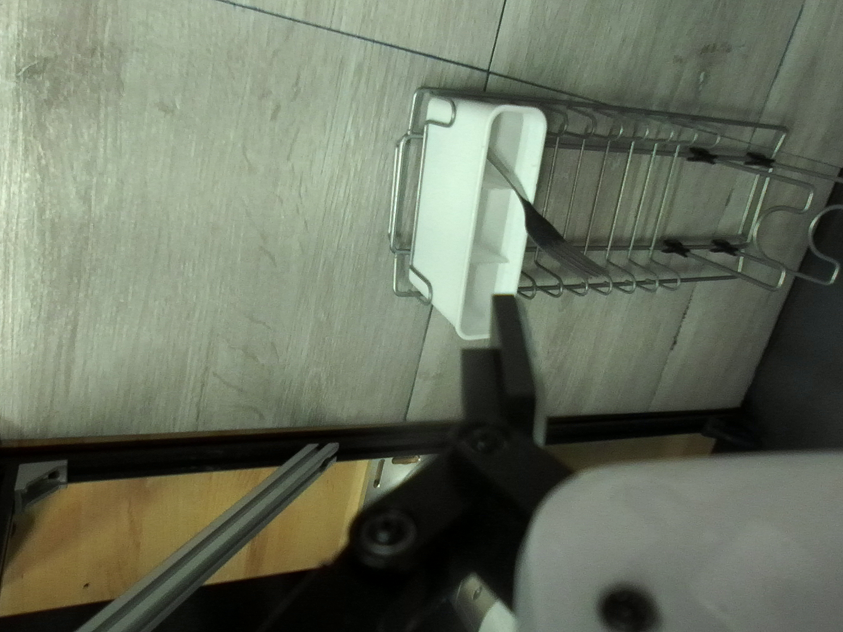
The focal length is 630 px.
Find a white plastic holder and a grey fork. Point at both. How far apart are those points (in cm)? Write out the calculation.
White plastic holder: at (453, 222), depth ≈ 42.3 cm
Grey fork: at (559, 241), depth ≈ 40.5 cm
Offset in the image plane ≈ 7.0 cm
Depth offset = 42.3 - 40.5 = 1.8 cm
Total distance = sqrt(offset in the image plane^2 + depth offset^2) = sqrt(7.0^2 + 1.8^2) = 7.2 cm
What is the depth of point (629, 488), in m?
0.080
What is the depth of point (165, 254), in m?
0.428
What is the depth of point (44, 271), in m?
0.400
